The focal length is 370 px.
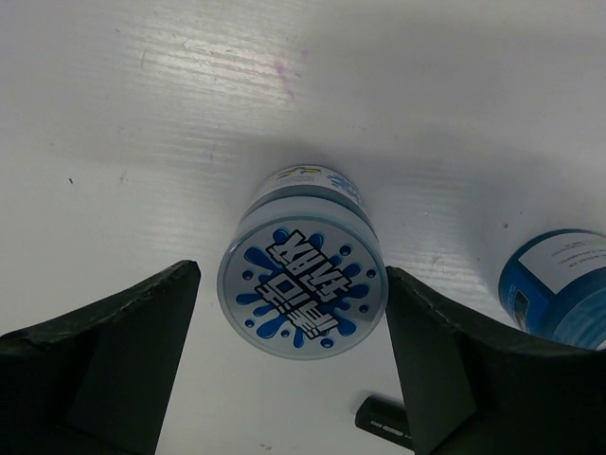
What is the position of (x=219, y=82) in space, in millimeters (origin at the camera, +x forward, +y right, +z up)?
(176, -40, 70)

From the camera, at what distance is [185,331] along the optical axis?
0.450 feet

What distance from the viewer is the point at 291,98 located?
0.178 meters

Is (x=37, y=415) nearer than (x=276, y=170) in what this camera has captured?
Yes

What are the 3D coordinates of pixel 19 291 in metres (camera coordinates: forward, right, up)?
(0.225, -0.174, -0.037)

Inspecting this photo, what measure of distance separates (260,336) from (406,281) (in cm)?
6.2

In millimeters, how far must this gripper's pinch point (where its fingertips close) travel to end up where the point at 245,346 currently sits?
107

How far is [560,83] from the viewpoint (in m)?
0.171

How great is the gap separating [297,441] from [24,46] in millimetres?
286

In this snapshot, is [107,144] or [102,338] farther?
[107,144]

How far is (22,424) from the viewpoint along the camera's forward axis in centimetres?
6.2

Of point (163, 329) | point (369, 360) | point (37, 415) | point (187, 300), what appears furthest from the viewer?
point (369, 360)

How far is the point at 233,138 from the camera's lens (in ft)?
0.610

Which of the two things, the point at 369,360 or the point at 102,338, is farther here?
the point at 369,360

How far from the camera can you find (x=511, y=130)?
0.180 metres

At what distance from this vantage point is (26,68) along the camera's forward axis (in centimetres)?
17.6

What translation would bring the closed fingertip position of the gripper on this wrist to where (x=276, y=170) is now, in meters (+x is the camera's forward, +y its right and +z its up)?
(0.042, -0.008, 0.048)

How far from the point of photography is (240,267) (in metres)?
0.135

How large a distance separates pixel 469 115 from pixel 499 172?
3.4cm

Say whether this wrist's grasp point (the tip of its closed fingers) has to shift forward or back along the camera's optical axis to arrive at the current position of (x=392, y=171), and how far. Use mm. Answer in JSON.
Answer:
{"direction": "forward", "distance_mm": 40}

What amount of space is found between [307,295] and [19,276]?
7.51 inches

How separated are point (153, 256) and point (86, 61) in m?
0.104

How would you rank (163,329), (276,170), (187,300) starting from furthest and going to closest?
(276,170), (187,300), (163,329)

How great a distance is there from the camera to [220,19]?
166mm

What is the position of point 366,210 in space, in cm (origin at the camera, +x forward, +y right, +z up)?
(19.8, 3.4, 1.1)

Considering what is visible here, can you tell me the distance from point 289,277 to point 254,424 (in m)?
0.176

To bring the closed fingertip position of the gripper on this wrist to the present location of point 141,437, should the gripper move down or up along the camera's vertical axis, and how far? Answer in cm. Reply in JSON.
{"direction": "down", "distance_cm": 4.0}
